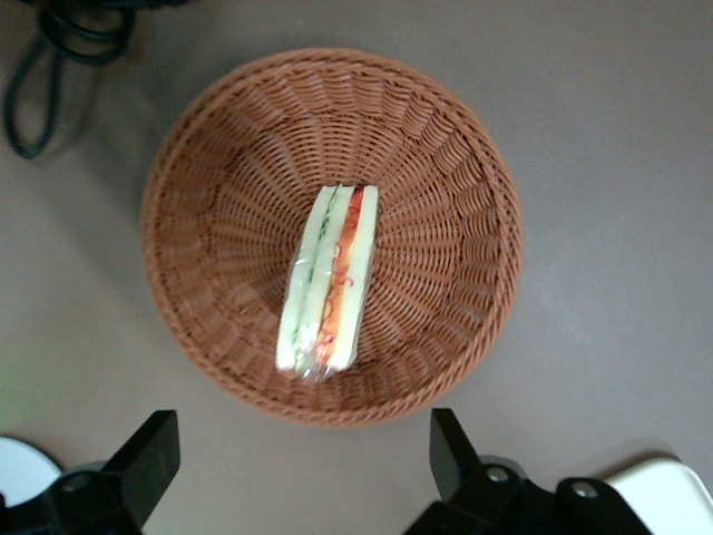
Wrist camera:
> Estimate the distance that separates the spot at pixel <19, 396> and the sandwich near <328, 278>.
37.8 centimetres
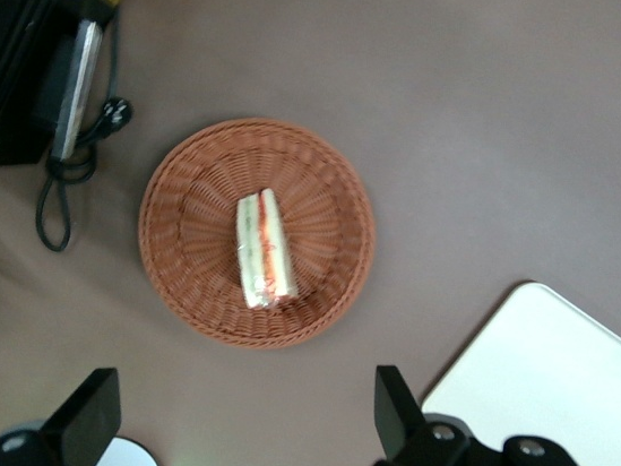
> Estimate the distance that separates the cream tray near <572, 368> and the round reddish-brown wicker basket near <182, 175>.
60.3 centimetres
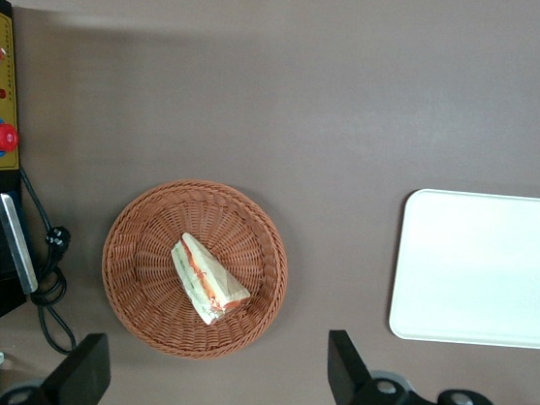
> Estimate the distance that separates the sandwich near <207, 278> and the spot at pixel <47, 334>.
34.6 centimetres
